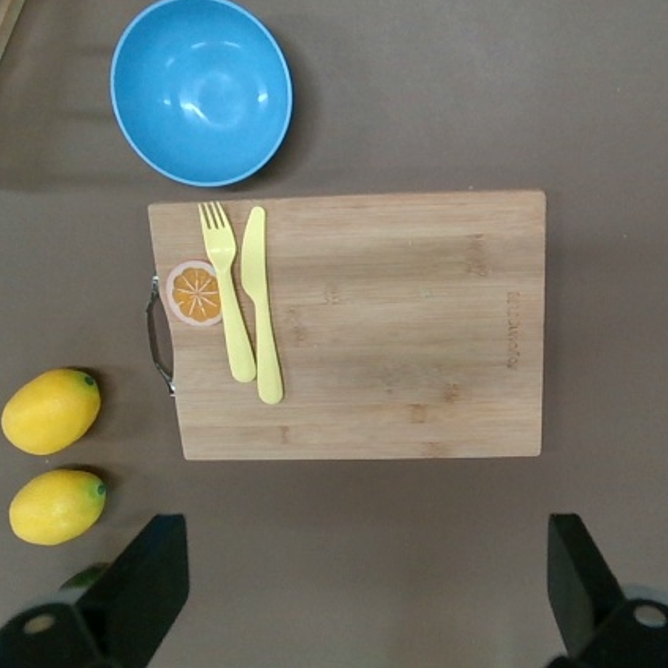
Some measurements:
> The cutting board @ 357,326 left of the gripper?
yes
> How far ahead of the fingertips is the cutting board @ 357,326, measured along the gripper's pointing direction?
36.7 cm
